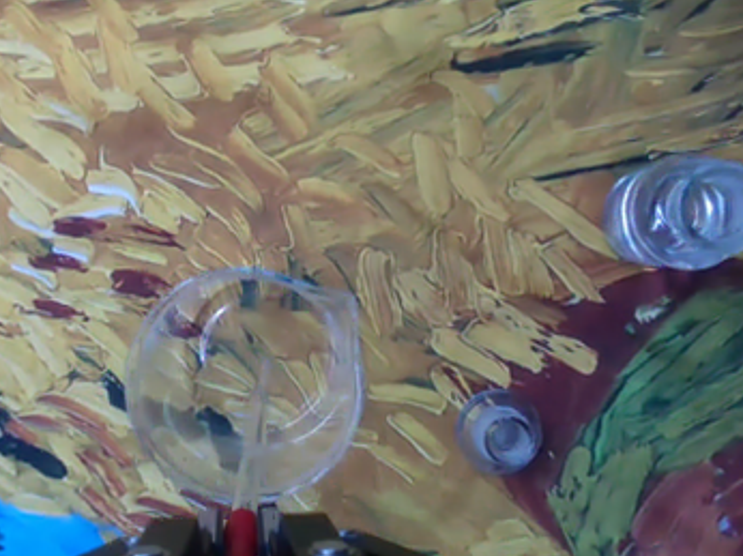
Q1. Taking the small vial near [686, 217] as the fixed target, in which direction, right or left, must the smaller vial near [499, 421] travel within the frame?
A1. right

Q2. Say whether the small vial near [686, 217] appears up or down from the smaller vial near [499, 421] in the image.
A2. up

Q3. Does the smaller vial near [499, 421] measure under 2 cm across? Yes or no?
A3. no

